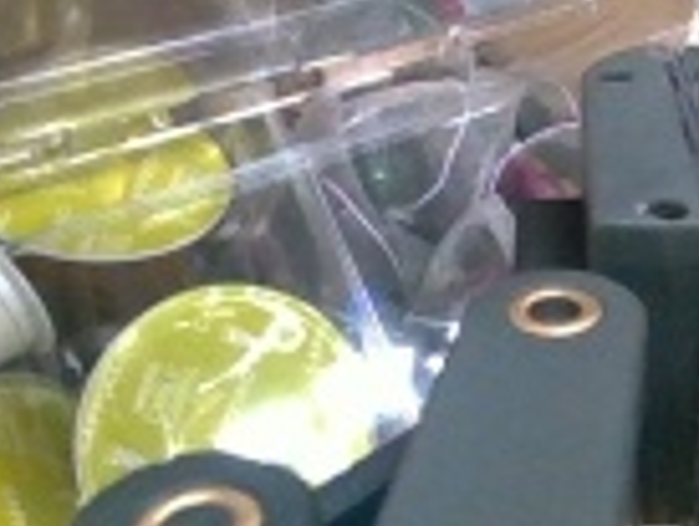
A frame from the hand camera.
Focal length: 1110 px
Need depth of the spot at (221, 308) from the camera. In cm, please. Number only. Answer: 21.3
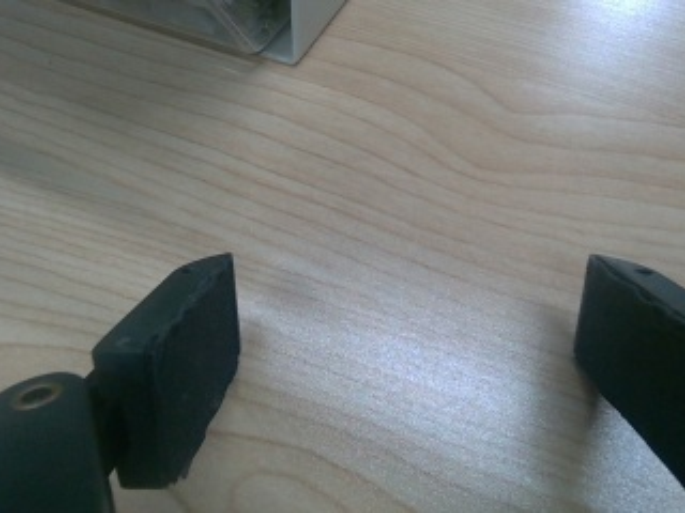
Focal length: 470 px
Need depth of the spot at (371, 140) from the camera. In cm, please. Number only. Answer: 13.4
